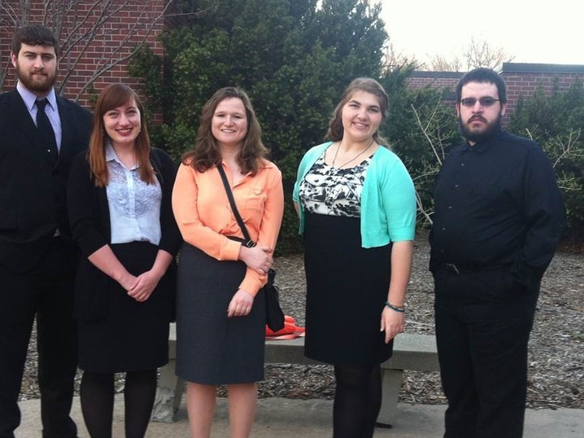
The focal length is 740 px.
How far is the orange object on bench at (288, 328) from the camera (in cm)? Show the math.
Endpoints: (265, 328), (304, 328)
Actual size ≈ 24.6 cm
Apparent size = 304 − 265 = 39 px
Depth = focal length × actual size ÷ apparent size = 740 × 24.6 ÷ 39 = 466.8 cm
